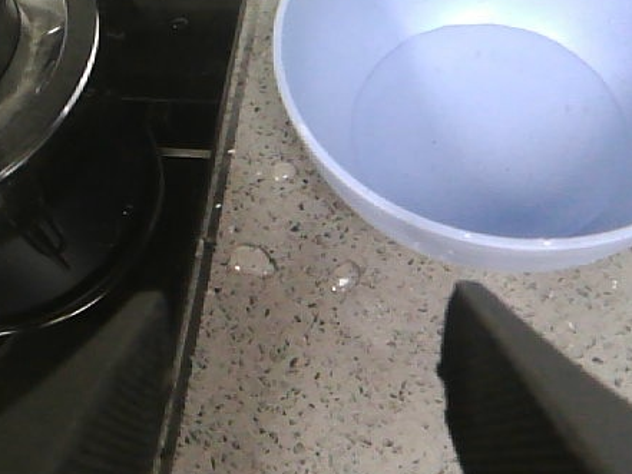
**How far apart sideways are the gripper tips and the pale blue bowl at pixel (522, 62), and in what direction? Use millimetres. Return JSON. Positive means right.**
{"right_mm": 89}

**After a 240 mm push forward along its pointing axis, is the end effector still shy of the pale blue bowl? Return JSON.**
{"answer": false}

